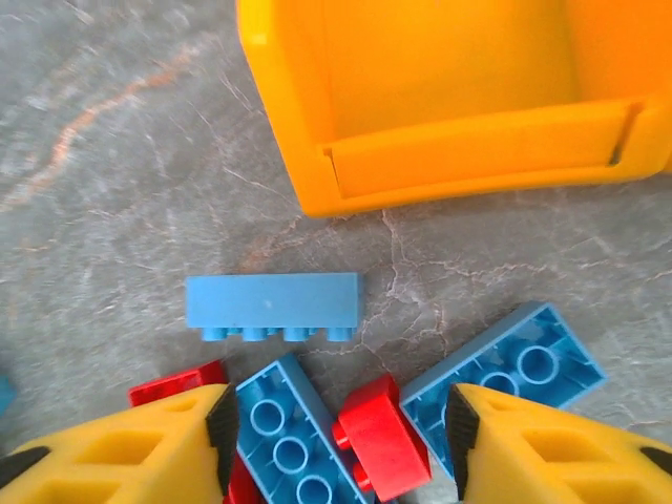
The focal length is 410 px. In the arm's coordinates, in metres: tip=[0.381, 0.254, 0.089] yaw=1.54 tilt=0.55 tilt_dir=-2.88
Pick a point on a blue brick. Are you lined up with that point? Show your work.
Blue brick: at (288, 450)
Where the gripper would land: (374, 346)
Error right in the image ≈ -0.030 m
Error up in the image ≈ -0.036 m
Image right, in the arm's axes = (cos(yaw), sin(yaw)) = (cos(1.54), sin(1.54)) = (0.031, 1.000)
Image up, in the arm's axes = (-sin(yaw), cos(yaw)) = (-1.000, 0.031)
Move = error right · image right + error up · image up = -0.030 · (0.031, 1.000) + (-0.036) · (-1.000, 0.031) = (0.035, -0.031) m
New position = tip + move = (0.381, 0.254) + (0.035, -0.031) = (0.416, 0.223) m
Distance to move = √(0.035² + (-0.031)²) = 0.047 m
Lined up (within 0.02 m)? 0.047 ≥ 0.02, so no
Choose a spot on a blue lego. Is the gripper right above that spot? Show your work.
Blue lego: at (255, 307)
Where the gripper would land: (374, 346)
Error right in the image ≈ -0.040 m
Error up in the image ≈ 0.019 m
Image right, in the arm's axes = (cos(yaw), sin(yaw)) = (cos(1.54), sin(1.54)) = (0.031, 1.000)
Image up, in the arm's axes = (-sin(yaw), cos(yaw)) = (-1.000, 0.031)
Move = error right · image right + error up · image up = -0.040 · (0.031, 1.000) + 0.019 · (-1.000, 0.031) = (-0.020, -0.039) m
New position = tip + move = (0.381, 0.254) + (-0.020, -0.039) = (0.361, 0.215) m
Distance to move = √((-0.020)² + (-0.039)²) = 0.044 m
Lined up (within 0.02 m)? 0.044 ≥ 0.02, so no
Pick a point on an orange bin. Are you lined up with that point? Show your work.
Orange bin: at (400, 102)
Where the gripper would land: (374, 346)
Error right in the image ≈ 0.012 m
Error up in the image ≈ 0.103 m
Image right, in the arm's axes = (cos(yaw), sin(yaw)) = (cos(1.54), sin(1.54)) = (0.031, 1.000)
Image up, in the arm's axes = (-sin(yaw), cos(yaw)) = (-1.000, 0.031)
Move = error right · image right + error up · image up = 0.012 · (0.031, 1.000) + 0.103 · (-1.000, 0.031) = (-0.103, 0.015) m
New position = tip + move = (0.381, 0.254) + (-0.103, 0.015) = (0.278, 0.269) m
Distance to move = √((-0.103)² + 0.015²) = 0.104 m
Lined up (within 0.02 m)? 0.104 ≥ 0.02, so no
